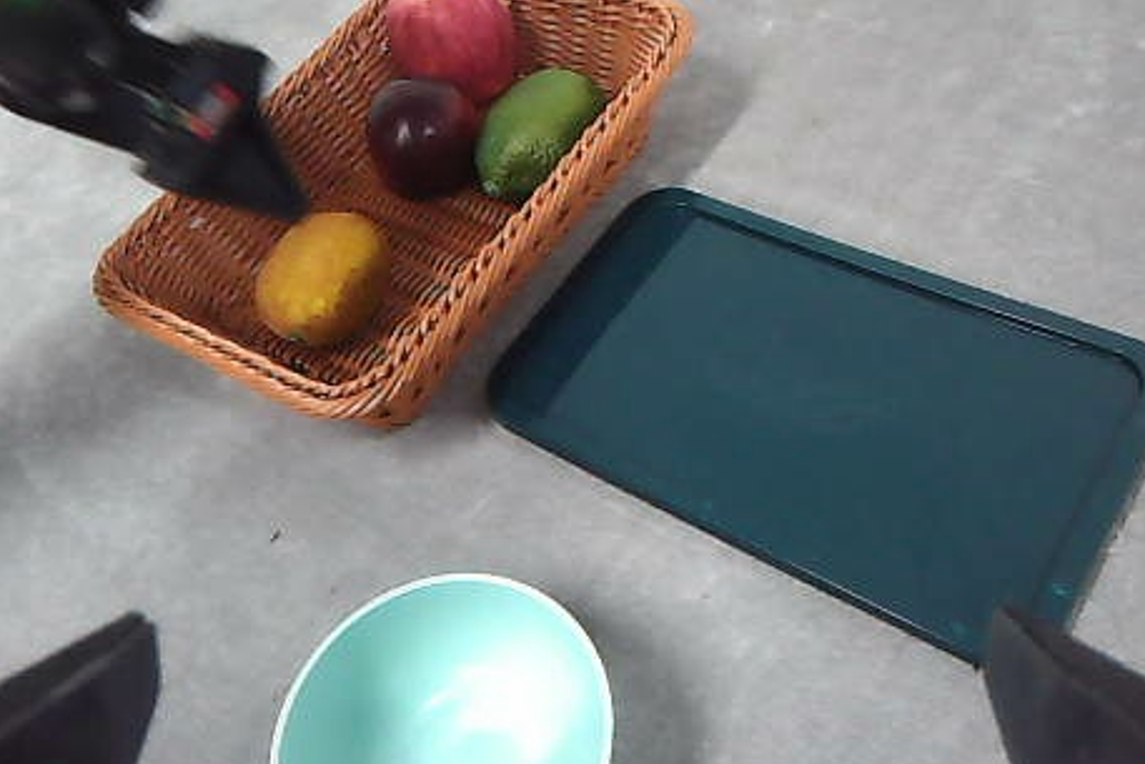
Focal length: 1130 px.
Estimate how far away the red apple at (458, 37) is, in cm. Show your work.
Physical span ≈ 6.6 cm
Endpoints: (394, 58), (511, 20)
Span in the image = √((511 − 394)² + (58 − 20)²) = 123 px
Depth = focal length × physical span / span in the image = 1130 × 6.6 / 123 = 60.6 cm
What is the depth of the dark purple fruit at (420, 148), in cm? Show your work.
Physical span ≈ 6.0 cm
Endpoints: (416, 199), (427, 81)
Span in the image = √((427 − 416)² + (199 − 81)²) = 119 px
Depth = focal length × physical span / span in the image = 1130 × 6.0 / 119 = 57.0 cm
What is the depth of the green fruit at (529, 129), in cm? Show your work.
Physical span ≈ 7.5 cm
Endpoints: (482, 186), (576, 73)
Span in the image = √((576 − 482)² + (186 − 73)²) = 147 px
Depth = focal length × physical span / span in the image = 1130 × 7.5 / 147 = 57.7 cm
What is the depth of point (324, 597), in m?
0.489
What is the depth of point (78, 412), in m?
0.582
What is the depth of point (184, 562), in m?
0.513
